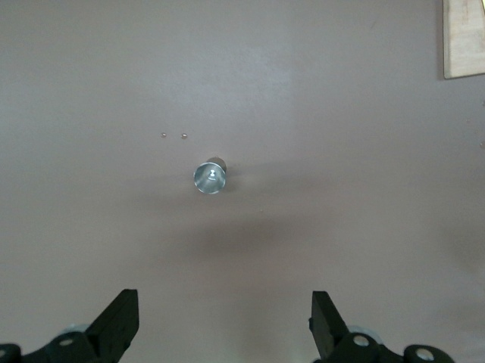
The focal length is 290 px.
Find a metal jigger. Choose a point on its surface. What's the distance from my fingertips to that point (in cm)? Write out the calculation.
Where the fingertips would meet: pixel (226, 295), depth ≈ 16.4 cm
Metal jigger: pixel (210, 176), depth ≈ 44.2 cm
Forward = object depth − fingertip depth = 44.2 − 16.4 = 27.8 cm
Right of the fingertips ≈ -4.2 cm
Down from the fingertips ≈ -7.4 cm
Straight-line distance = √(forward² + right² + down²) = √(27.8² + (-4.2)² + (-7.4)²) = 29.1 cm
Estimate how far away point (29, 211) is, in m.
0.56
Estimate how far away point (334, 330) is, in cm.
11.4
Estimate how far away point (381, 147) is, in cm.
55.6
